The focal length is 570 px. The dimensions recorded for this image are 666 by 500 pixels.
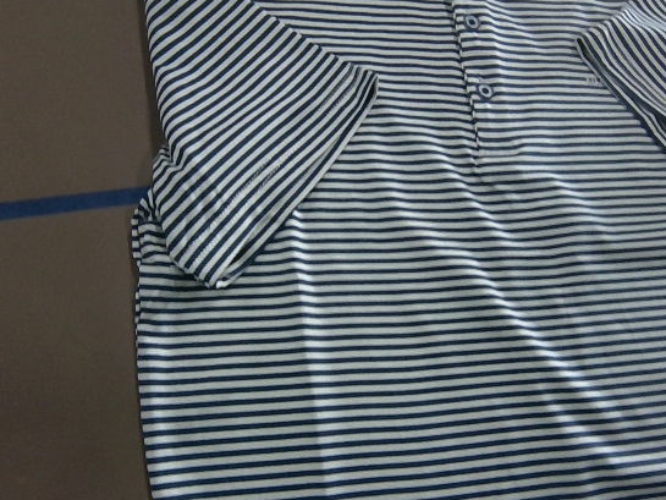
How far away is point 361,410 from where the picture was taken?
11.53 inches

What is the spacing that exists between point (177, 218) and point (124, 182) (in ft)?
0.145

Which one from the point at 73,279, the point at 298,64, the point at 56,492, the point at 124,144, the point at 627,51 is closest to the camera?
the point at 56,492

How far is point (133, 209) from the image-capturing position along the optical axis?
0.312 meters

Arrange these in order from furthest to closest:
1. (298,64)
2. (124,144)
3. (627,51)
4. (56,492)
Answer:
(627,51) → (298,64) → (124,144) → (56,492)

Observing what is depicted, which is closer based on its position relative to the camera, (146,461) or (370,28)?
(146,461)

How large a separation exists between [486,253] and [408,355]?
7.7 cm

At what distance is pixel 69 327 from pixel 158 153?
0.340ft

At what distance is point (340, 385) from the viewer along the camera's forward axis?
0.967ft

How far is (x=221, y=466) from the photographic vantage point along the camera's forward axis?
27.5 cm

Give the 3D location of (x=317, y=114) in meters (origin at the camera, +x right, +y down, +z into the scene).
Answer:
(-0.009, -0.081, 0.344)

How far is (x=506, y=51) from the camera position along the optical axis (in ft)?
1.245

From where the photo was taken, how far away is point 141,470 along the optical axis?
270 millimetres

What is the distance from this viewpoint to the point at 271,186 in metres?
0.321

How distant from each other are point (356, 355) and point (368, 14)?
0.726 feet

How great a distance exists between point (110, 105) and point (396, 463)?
0.825ft

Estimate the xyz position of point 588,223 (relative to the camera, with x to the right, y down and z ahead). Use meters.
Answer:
(0.156, -0.016, 0.344)

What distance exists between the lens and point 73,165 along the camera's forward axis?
31.2 centimetres

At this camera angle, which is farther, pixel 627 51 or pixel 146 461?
pixel 627 51

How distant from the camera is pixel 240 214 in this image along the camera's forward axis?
0.311 meters

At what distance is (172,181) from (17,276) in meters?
0.091

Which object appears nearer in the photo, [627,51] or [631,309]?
[631,309]

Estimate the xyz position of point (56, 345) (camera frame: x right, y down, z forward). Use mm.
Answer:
(-136, 47, 282)
